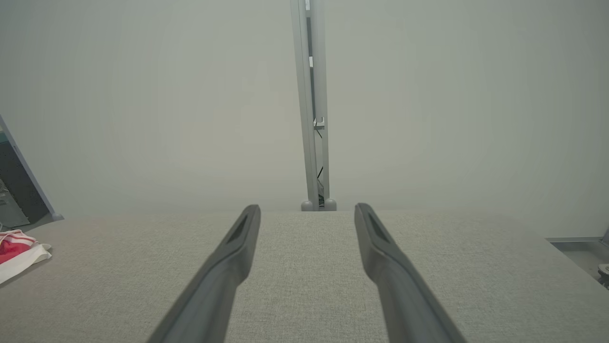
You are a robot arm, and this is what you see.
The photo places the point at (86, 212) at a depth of 819 mm.
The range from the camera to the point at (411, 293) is 65 mm.
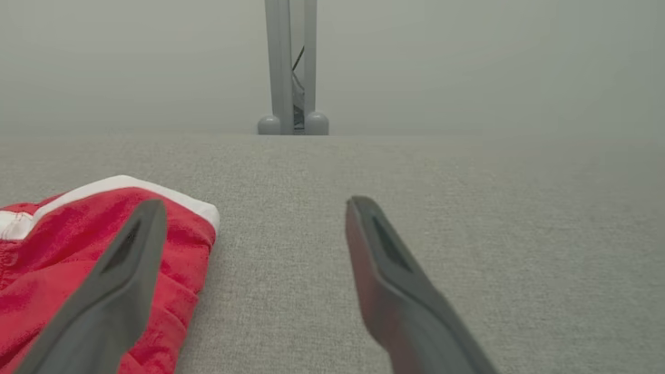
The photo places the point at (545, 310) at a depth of 273 mm.
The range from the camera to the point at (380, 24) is 636 mm.
